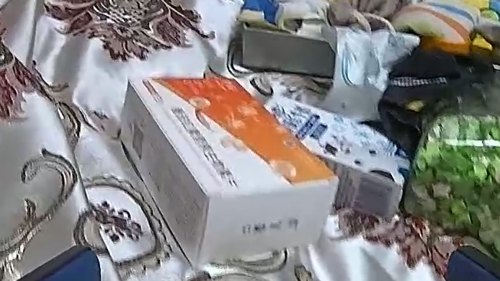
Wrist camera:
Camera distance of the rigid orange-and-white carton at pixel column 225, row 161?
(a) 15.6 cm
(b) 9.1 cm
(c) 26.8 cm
c
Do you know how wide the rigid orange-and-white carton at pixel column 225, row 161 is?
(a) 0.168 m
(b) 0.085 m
b
